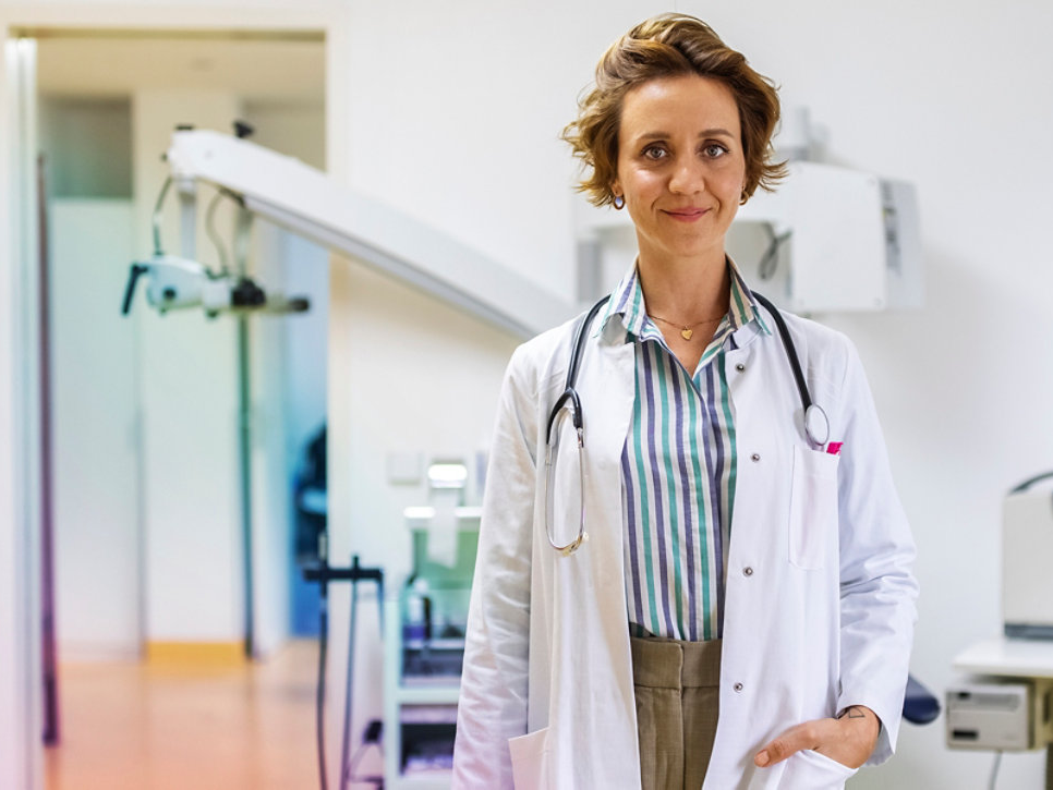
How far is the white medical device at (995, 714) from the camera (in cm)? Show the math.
Opposite edges: (944, 712), (1046, 712)
Real size ≈ 19.4 cm
Size in the image = 1046 - 944 = 102 px
Focal length ≈ 1210 px
Depth = focal length * real size / size in the image = 1210 * 19.4 / 102 = 230.1 cm
